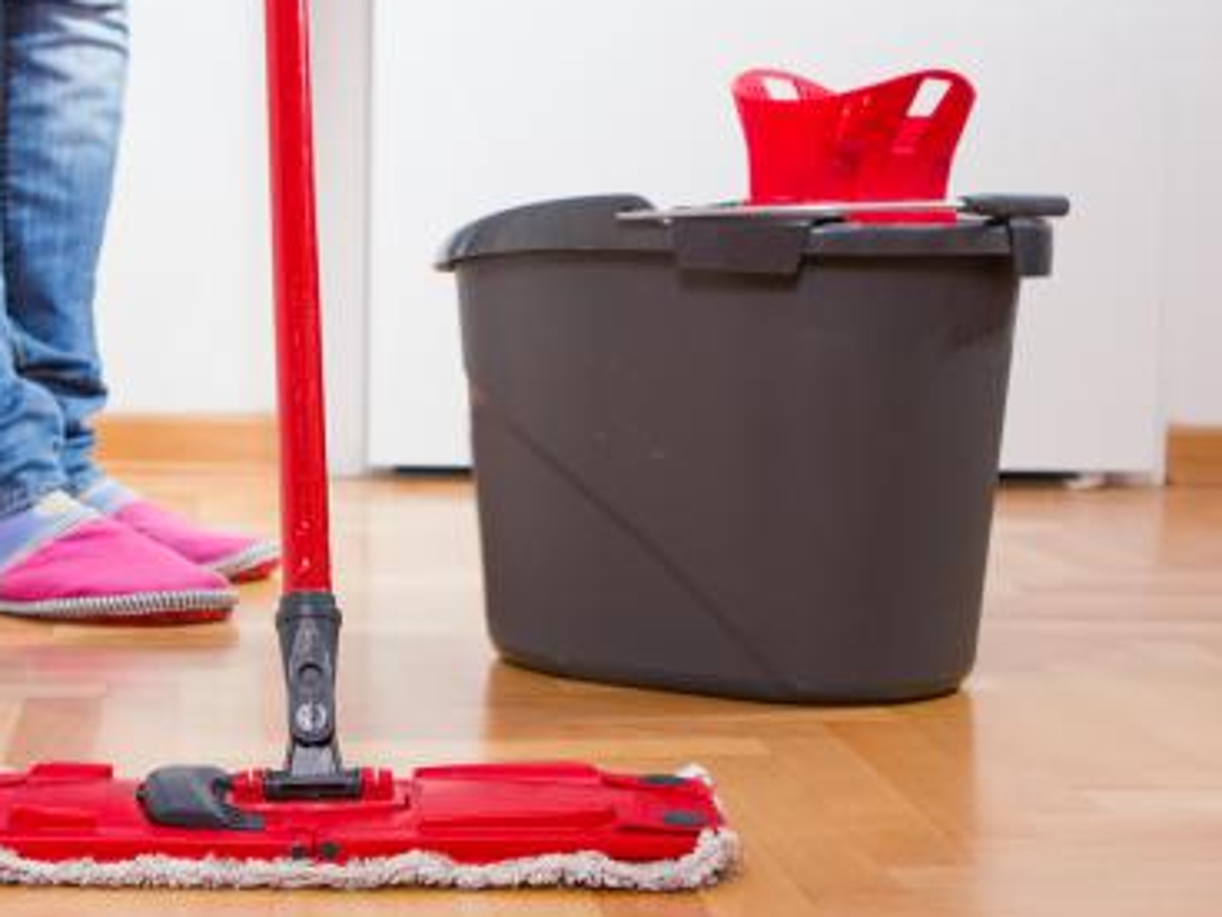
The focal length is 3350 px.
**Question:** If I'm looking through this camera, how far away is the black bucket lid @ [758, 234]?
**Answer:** around 6.5ft

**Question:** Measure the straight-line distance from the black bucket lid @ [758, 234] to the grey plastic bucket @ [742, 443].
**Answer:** around 0.4ft

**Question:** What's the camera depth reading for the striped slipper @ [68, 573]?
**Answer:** around 7.7ft

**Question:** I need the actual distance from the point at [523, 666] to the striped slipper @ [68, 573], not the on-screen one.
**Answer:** around 1.2ft

